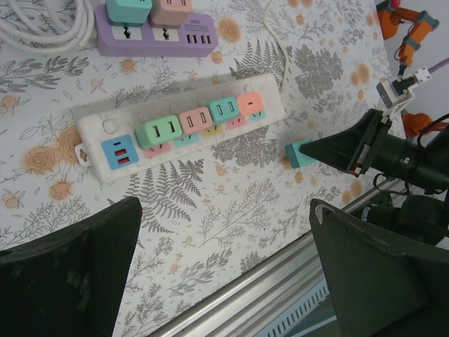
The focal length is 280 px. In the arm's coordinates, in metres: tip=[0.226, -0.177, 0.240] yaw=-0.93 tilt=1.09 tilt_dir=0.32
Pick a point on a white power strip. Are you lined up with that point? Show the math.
White power strip: at (119, 126)
Spot straight below the gripper: (131, 203)
Offset right in the picture ≈ -0.025 m
Offset up in the picture ≈ 0.087 m
Picture right, in the arm's axes = (cos(yaw), sin(yaw)) = (cos(-0.93), sin(-0.93)) = (0.598, -0.802)
Picture up, in the arm's axes = (-sin(yaw), cos(yaw)) = (0.802, 0.598)
Move = offset right · picture right + offset up · picture up = -0.025 · (0.598, -0.802) + 0.087 · (0.802, 0.598) = (0.055, 0.072) m
New position = tip + move = (0.226, -0.177) + (0.055, 0.072) = (0.281, -0.105) m
Length of the move = √(0.055² + 0.072²) = 0.091 m
Lined up (within 0.02 m)? 0.091 ≥ 0.02, so no
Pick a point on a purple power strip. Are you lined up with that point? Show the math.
Purple power strip: at (151, 39)
Spot straight below the gripper: (131, 203)
Offset right in the picture ≈ 0.007 m
Offset up in the picture ≈ 0.203 m
Picture right, in the arm's axes = (cos(yaw), sin(yaw)) = (cos(-0.93), sin(-0.93)) = (0.598, -0.802)
Picture up, in the arm's axes = (-sin(yaw), cos(yaw)) = (0.802, 0.598)
Move = offset right · picture right + offset up · picture up = 0.007 · (0.598, -0.802) + 0.203 · (0.802, 0.598) = (0.167, 0.116) m
New position = tip + move = (0.226, -0.177) + (0.167, 0.116) = (0.393, -0.061) m
Length of the move = √(0.167² + 0.116²) = 0.203 m
Lined up (within 0.02 m)? 0.203 ≥ 0.02, so no
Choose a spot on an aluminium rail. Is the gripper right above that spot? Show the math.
Aluminium rail: at (280, 281)
Spot straight below the gripper: (131, 203)
Offset right in the picture ≈ 0.256 m
Offset up in the picture ≈ -0.131 m
Picture right, in the arm's axes = (cos(yaw), sin(yaw)) = (cos(-0.93), sin(-0.93)) = (0.598, -0.802)
Picture up, in the arm's axes = (-sin(yaw), cos(yaw)) = (0.802, 0.598)
Move = offset right · picture right + offset up · picture up = 0.256 · (0.598, -0.802) + (-0.131) · (0.802, 0.598) = (0.048, -0.284) m
New position = tip + move = (0.226, -0.177) + (0.048, -0.284) = (0.274, -0.461) m
Length of the move = √(0.048² + (-0.284)²) = 0.288 m
Lined up (within 0.02 m)? 0.288 ≥ 0.02, so no
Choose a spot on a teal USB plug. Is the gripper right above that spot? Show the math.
Teal USB plug: at (302, 153)
Spot straight below the gripper: (131, 203)
Offset right in the picture ≈ 0.255 m
Offset up in the picture ≈ 0.082 m
Picture right, in the arm's axes = (cos(yaw), sin(yaw)) = (cos(-0.93), sin(-0.93)) = (0.598, -0.802)
Picture up, in the arm's axes = (-sin(yaw), cos(yaw)) = (0.802, 0.598)
Move = offset right · picture right + offset up · picture up = 0.255 · (0.598, -0.802) + 0.082 · (0.802, 0.598) = (0.218, -0.155) m
New position = tip + move = (0.226, -0.177) + (0.218, -0.155) = (0.444, -0.332) m
Length of the move = √(0.218² + (-0.155)²) = 0.267 m
Lined up (within 0.02 m)? 0.267 ≥ 0.02, so no
